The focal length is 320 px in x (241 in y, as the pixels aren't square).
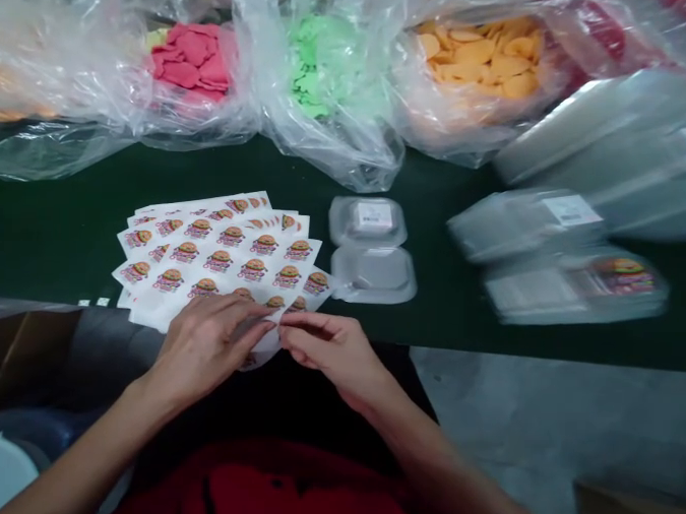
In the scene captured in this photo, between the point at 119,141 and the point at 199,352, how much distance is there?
46.4 centimetres

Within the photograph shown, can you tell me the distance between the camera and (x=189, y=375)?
10.80 inches

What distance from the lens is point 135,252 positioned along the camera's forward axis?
1.249 feet

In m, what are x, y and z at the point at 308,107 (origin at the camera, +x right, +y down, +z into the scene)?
(-0.052, -0.332, 0.515)

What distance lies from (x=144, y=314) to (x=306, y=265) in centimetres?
21.4

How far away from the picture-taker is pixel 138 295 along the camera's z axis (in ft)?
1.201

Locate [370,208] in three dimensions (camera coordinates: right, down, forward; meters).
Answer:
(0.032, -0.081, 0.418)

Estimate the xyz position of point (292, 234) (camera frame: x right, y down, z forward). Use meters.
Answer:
(-0.068, -0.040, 0.439)

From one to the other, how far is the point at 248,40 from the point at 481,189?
1.500ft

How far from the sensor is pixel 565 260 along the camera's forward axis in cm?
38.8

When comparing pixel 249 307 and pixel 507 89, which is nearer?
pixel 249 307

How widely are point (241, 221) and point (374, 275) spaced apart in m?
0.193

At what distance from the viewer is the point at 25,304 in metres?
0.555

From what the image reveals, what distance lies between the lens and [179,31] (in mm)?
457

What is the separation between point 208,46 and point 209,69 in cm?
5.4

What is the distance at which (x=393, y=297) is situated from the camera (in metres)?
0.413

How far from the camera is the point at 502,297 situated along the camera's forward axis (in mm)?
452

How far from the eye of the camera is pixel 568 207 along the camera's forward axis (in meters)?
0.383

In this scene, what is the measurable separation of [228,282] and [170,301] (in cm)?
7.9
